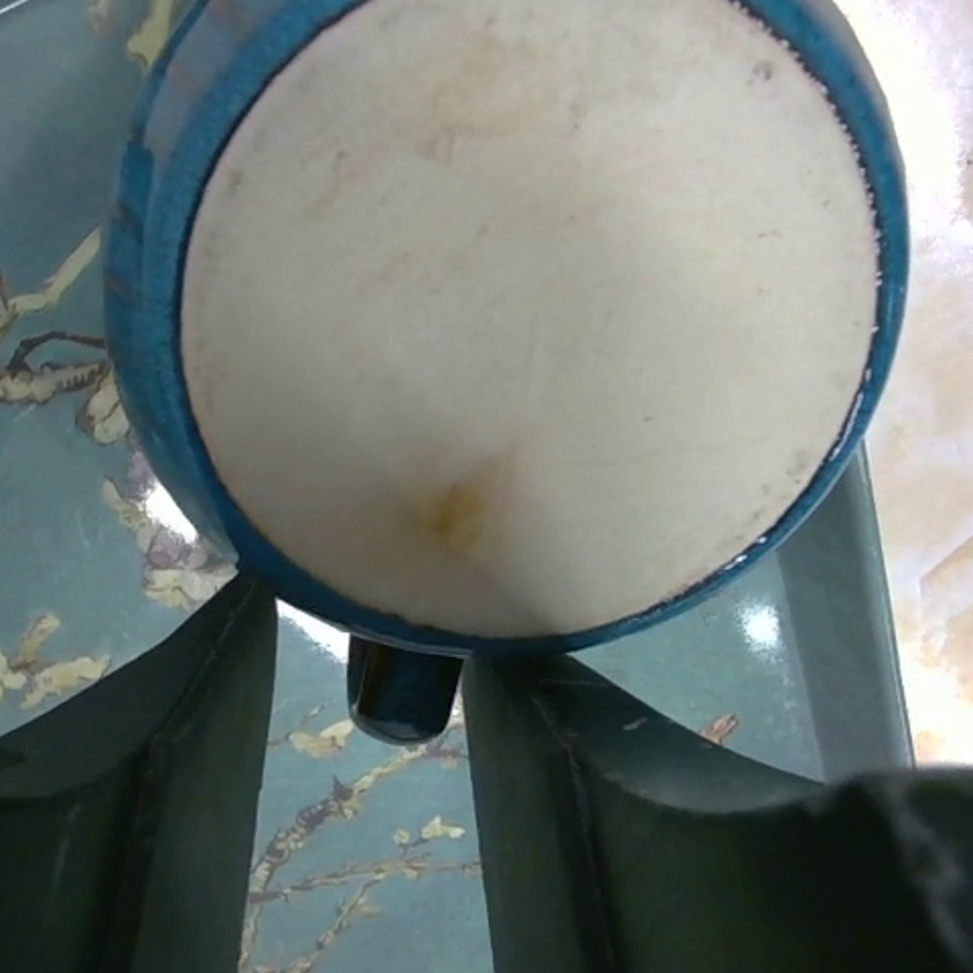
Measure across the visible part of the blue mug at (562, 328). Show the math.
Actual size ~ 7.2 cm
Edges: (112, 328), (899, 328)
Size in pixels = 899 - 112 = 787 px
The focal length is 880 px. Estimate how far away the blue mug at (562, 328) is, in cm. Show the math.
Depth = focal length * actual size / size in pixels = 880 * 7.2 / 787 = 8.1 cm
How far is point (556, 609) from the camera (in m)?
0.092
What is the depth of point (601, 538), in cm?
8.8
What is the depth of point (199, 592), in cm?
15.9
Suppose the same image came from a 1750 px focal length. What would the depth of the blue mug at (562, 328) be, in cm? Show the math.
Depth = focal length * actual size / size in pixels = 1750 * 7.2 / 787 = 16.0 cm
